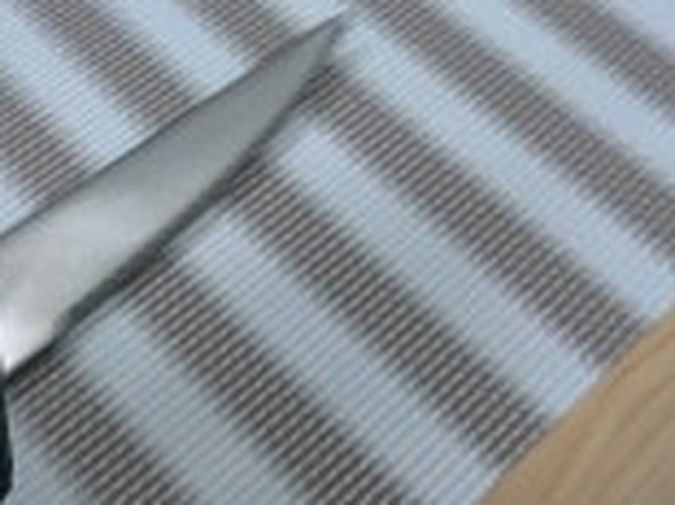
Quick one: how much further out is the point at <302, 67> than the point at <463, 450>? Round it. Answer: about 3 centimeters
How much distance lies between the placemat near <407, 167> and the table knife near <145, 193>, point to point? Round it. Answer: about 4 centimeters
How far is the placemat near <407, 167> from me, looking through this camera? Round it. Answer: about 16 centimeters
